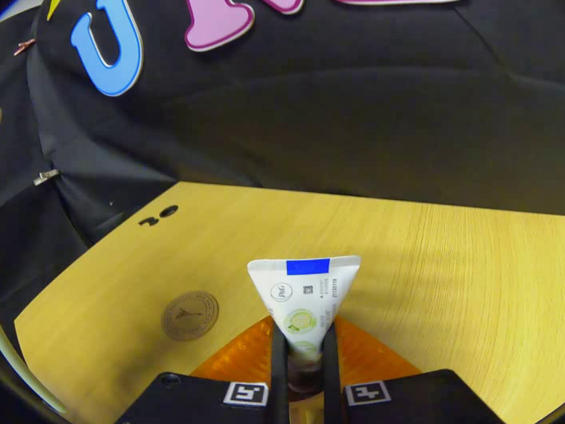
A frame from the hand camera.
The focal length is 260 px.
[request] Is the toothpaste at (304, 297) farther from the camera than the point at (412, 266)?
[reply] No.
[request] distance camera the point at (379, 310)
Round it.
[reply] 0.24 m.
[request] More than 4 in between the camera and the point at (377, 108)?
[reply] Yes.
